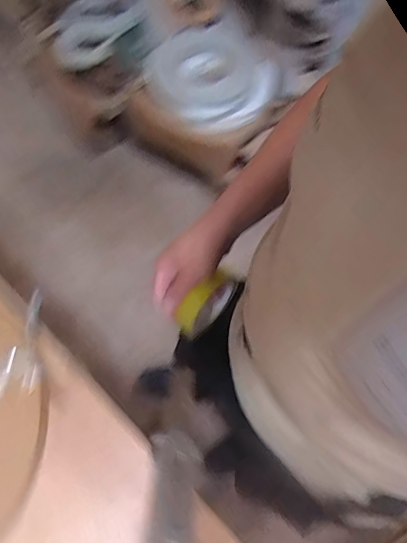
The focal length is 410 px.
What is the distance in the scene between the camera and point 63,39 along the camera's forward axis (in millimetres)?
1488

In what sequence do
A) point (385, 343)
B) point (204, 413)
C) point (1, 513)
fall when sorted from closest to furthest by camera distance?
1. point (385, 343)
2. point (1, 513)
3. point (204, 413)

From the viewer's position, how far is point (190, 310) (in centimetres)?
49.8

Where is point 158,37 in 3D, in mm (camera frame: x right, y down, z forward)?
(-165, -855, 1518)

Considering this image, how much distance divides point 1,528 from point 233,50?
4.975 feet

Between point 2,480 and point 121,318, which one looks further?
point 121,318

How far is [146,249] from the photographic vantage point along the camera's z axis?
1538 mm

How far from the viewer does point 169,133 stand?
1.553 metres

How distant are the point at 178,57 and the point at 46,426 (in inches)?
55.59

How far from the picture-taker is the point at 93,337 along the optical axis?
1342mm

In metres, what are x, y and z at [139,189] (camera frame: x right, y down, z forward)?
(-0.248, -0.317, 1.588)

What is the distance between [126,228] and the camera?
155.0 cm

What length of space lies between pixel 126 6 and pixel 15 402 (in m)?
1.624

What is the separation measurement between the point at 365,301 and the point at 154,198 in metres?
1.434

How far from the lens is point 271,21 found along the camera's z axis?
1.421m

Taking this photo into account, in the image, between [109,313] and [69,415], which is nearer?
[69,415]

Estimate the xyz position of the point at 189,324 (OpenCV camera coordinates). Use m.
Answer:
(-0.018, 0.067, 0.509)

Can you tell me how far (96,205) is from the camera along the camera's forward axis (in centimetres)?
156.0

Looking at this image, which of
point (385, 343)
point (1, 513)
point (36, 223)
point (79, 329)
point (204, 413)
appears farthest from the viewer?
point (36, 223)

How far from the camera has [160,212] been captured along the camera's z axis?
157.8 cm

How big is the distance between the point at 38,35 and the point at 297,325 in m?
1.583

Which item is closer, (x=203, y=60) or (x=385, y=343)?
(x=385, y=343)

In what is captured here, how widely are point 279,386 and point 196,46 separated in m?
1.450
